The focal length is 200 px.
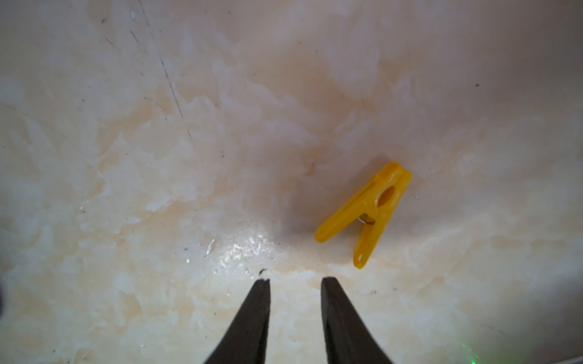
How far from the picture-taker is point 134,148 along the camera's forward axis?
4.49 inches

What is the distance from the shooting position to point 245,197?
0.118 metres

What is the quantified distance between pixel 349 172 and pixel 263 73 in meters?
0.066

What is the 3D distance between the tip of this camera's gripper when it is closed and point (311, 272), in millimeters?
33

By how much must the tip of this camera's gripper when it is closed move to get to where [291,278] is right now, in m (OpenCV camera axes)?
(-0.005, 0.006, 0.034)

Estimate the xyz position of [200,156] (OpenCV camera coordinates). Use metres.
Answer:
(-0.051, -0.013, 0.113)

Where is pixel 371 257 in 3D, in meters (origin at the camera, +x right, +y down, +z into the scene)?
(0.048, 0.043, 0.123)

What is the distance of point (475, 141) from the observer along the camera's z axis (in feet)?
0.346

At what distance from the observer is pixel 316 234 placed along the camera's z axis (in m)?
0.117

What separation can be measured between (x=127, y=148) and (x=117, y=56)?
4.4cm

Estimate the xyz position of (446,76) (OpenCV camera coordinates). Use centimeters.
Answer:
(7.6, -4.7, 10.0)

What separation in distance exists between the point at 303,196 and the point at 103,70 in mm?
122

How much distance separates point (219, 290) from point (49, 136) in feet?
0.422

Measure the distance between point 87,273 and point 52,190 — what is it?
53mm

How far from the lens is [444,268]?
0.400 ft

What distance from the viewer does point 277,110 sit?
10.6cm

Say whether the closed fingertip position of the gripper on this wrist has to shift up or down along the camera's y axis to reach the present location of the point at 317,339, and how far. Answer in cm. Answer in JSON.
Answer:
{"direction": "down", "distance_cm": 4.9}

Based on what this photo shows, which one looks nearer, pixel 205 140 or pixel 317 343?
pixel 205 140

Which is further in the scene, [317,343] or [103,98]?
[317,343]

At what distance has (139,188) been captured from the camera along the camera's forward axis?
0.119 m

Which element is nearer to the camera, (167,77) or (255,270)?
(167,77)

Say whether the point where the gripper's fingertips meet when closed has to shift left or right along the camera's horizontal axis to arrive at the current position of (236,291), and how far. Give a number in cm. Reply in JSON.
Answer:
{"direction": "left", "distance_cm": 4.1}

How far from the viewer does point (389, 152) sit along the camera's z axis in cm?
10.9

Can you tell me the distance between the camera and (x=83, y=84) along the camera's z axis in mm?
108

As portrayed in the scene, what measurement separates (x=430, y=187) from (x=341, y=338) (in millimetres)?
87
